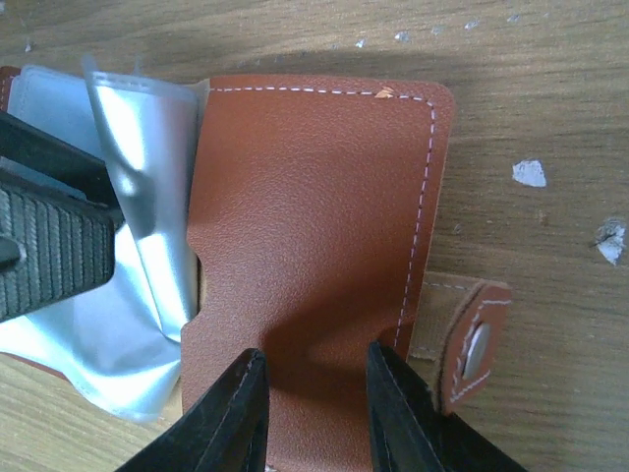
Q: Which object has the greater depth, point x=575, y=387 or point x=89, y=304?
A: point x=89, y=304
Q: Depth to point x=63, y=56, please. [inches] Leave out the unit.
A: 5.2
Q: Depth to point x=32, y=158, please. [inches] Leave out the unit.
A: 4.1
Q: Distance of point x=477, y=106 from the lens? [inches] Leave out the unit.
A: 3.5
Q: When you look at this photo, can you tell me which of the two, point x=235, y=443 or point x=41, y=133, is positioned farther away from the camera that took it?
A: point x=41, y=133
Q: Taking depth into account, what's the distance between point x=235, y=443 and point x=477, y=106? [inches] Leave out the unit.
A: 3.4
